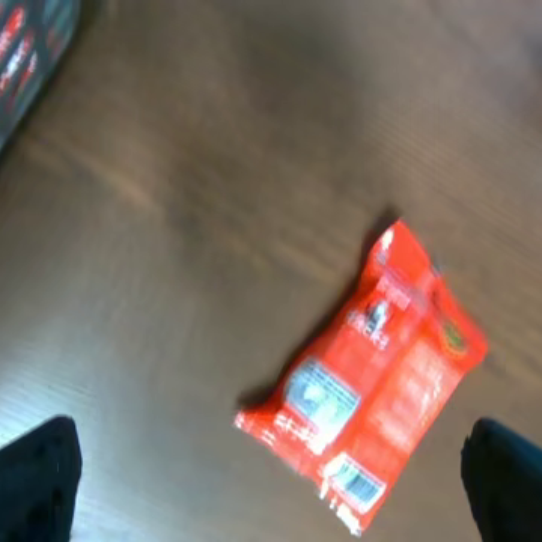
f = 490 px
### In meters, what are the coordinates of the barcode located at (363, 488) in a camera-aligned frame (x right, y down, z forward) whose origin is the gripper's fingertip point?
(0.059, 0.100, 0.205)

